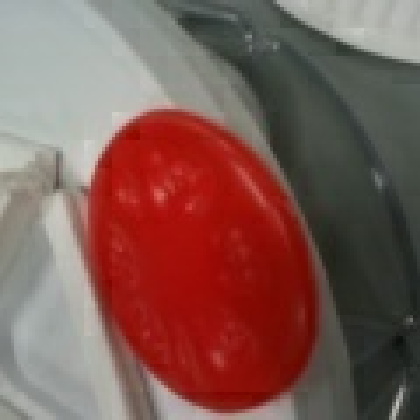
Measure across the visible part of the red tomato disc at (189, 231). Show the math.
Actual span ≈ 6.1 cm
Edge pixels: (134, 121), (271, 396)
Apparent span = √((271 − 134)² + (396 − 121)²) = 307 px
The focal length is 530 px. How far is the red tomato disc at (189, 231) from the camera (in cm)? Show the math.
Depth = focal length × actual span / apparent span = 530 × 6.1 / 307 = 10.5 cm
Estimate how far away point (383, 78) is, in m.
0.177
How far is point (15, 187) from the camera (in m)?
0.133
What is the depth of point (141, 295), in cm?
12.4
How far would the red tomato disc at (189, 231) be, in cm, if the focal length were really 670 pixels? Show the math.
Depth = focal length × actual span / apparent span = 670 × 6.1 / 307 = 13.3 cm
